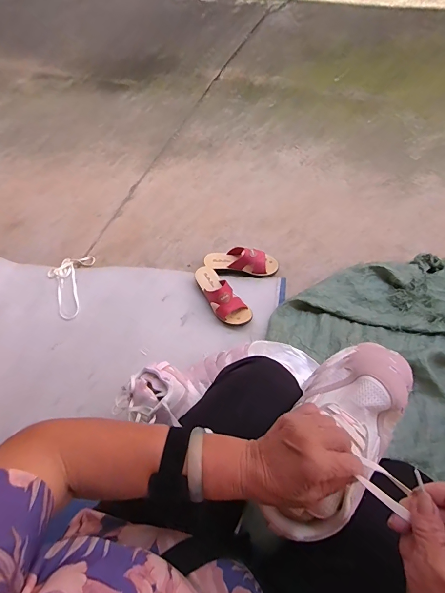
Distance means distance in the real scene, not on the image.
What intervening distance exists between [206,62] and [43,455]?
216.9 cm

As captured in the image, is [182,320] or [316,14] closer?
[182,320]

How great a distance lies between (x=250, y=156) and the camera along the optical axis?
148.9 cm

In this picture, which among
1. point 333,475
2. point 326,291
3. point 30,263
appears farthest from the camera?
point 30,263

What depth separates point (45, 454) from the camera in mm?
307

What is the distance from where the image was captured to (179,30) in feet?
7.230

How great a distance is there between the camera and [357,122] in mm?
1607

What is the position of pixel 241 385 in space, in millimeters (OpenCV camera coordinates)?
(26, 121, 493)

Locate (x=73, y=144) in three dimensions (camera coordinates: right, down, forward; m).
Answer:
(-0.668, -0.685, 1.626)

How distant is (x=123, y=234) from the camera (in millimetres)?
1285

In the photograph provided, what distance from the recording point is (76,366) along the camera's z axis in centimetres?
102.8

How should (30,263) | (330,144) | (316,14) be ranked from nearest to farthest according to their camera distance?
(30,263), (330,144), (316,14)

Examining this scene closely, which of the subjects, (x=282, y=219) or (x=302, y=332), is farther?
(x=282, y=219)

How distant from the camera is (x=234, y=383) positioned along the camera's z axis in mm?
500

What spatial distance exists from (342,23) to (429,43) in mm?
524

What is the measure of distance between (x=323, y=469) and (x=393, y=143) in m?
1.572

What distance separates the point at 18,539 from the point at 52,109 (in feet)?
6.635

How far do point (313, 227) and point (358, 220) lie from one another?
0.508 feet

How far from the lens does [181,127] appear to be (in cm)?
164.2

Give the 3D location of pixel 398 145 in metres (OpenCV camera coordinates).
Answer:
(0.737, -0.633, 1.512)

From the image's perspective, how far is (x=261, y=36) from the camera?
211.5 cm

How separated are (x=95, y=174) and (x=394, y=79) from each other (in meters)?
1.502

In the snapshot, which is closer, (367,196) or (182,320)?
(182,320)
